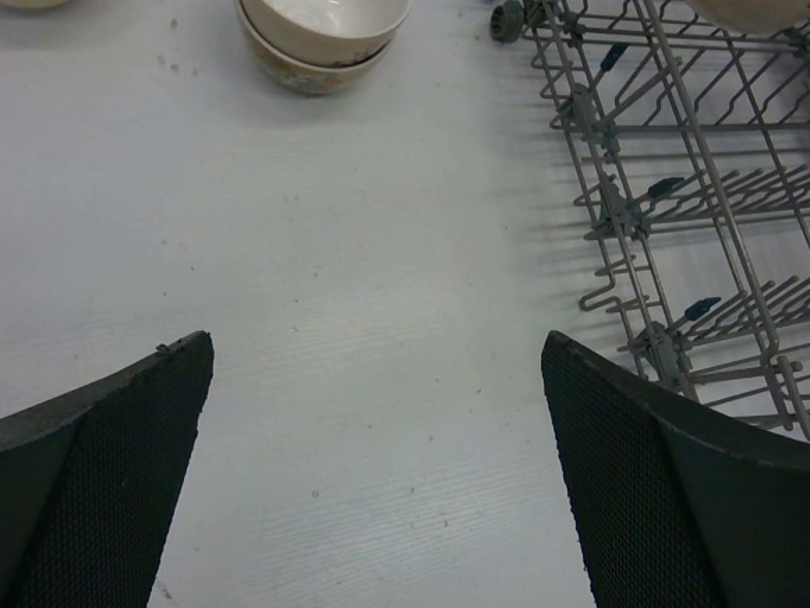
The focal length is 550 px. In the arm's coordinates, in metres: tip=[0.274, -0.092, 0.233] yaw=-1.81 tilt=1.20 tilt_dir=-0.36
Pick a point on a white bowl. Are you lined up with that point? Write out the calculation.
White bowl: pixel (328, 0)
Where the gripper would land if lowered straight down: (279, 426)
Error right in the picture ≈ 0.007 m
Error up in the picture ≈ 0.297 m
Picture right, in the arm's axes = (cos(yaw), sin(yaw)) = (cos(-1.81), sin(-1.81)) = (-0.237, -0.972)
Picture up, in the arm's axes = (-sin(yaw), cos(yaw)) = (0.972, -0.237)
Move = error right × picture right + error up × picture up = 0.007 × (-0.237, -0.972) + 0.297 × (0.972, -0.237) = (0.287, -0.077) m
New position = tip + move = (0.274, -0.092) + (0.287, -0.077) = (0.561, -0.169) m
Distance to move = √(0.287² + (-0.077)²) = 0.297 m
Lined up (within 0.02 m)? 0.297 ≥ 0.02, so no
